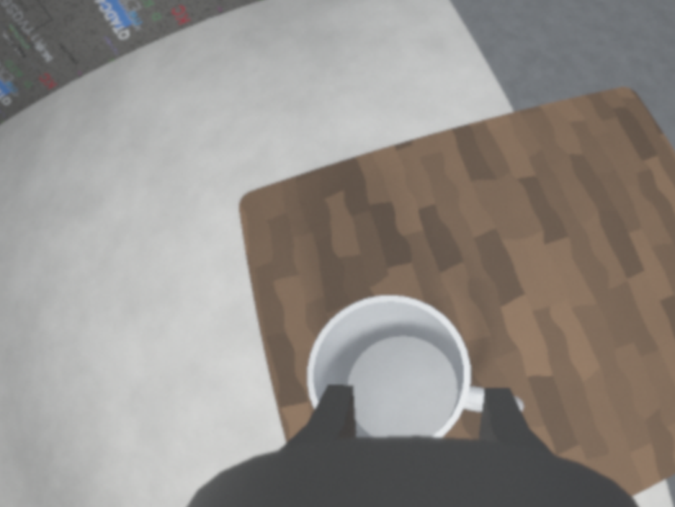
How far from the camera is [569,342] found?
30.7cm

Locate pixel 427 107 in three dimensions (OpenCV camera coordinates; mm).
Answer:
(83, -139, 412)

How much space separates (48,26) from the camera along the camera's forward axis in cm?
47.3

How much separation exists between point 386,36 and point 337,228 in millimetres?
234

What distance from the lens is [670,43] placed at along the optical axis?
143.2 cm

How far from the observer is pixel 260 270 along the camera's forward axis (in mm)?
383

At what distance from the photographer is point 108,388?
0.373 metres

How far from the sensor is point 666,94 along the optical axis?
53.02 inches

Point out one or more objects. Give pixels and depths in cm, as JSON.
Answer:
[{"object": "mug", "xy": [396, 367], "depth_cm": 32.6}]

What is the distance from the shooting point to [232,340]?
0.365 meters

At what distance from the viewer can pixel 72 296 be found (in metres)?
0.419

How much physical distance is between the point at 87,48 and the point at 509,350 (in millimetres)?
626

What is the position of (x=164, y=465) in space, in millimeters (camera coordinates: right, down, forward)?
(-149, 173, 337)

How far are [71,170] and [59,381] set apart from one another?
0.813 ft
